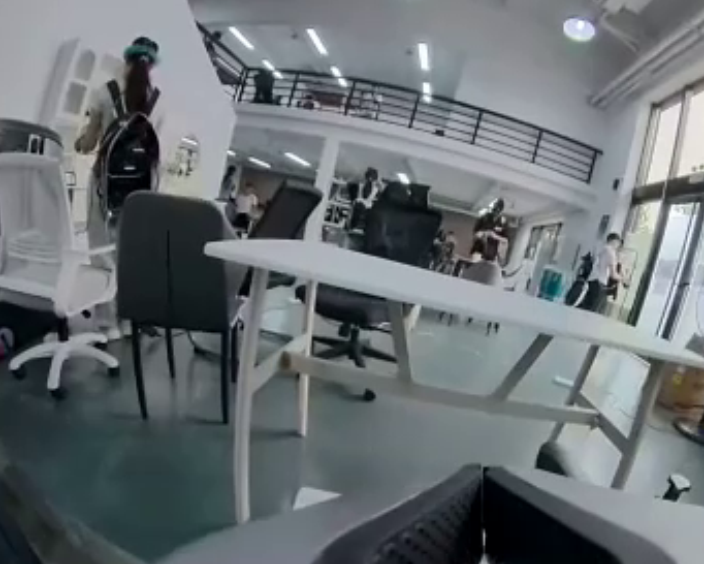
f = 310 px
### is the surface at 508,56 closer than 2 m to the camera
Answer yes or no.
no

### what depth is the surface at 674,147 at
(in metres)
2.725 m

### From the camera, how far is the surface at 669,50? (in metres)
2.310 m

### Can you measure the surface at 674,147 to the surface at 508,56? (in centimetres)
357.7 cm

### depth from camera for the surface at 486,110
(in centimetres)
511.9 cm

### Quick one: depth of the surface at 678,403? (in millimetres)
1502 mm

